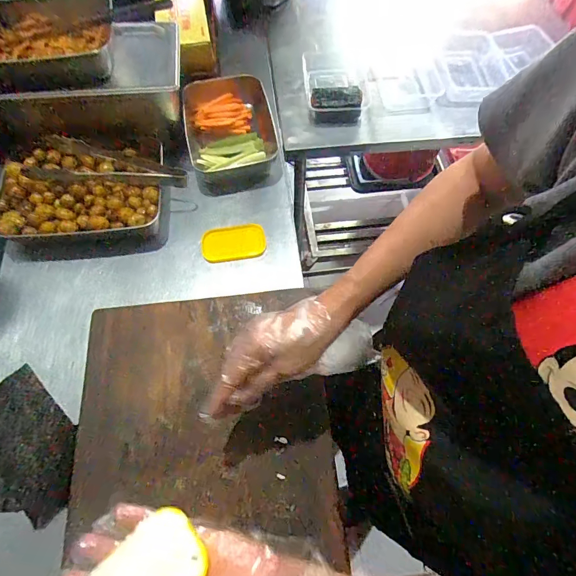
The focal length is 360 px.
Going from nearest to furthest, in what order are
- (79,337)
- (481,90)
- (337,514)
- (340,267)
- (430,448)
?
(430,448) < (337,514) < (79,337) < (481,90) < (340,267)

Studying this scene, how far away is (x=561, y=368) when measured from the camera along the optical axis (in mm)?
185

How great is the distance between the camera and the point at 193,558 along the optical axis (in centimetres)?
25.4

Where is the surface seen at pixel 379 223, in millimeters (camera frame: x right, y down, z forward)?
(349, -245, 1382)

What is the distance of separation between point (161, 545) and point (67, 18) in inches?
28.62

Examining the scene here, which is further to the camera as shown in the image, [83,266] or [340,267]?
[340,267]

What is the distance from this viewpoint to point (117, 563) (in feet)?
0.841

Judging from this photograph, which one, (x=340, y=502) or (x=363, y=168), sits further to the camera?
(x=363, y=168)

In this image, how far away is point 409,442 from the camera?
0.935 ft

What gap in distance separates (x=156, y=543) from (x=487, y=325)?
275 millimetres

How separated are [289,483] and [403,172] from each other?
1.266 metres

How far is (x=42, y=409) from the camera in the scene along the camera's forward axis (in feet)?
1.595

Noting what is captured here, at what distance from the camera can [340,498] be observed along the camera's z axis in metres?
0.405

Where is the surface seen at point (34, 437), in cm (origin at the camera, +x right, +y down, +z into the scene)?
(-32.8, 19.4, 47.0)

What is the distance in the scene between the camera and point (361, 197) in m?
1.673

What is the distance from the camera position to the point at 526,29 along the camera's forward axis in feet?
2.532

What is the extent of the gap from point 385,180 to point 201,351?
1.199 metres

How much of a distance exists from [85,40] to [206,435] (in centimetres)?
62.2

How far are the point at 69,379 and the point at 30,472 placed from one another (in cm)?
11.7

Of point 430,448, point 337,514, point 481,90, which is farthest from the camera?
point 481,90

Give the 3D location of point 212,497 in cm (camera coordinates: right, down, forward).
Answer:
(-8.4, 23.1, 40.2)

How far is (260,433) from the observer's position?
43.2 cm

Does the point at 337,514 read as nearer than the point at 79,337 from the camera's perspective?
Yes
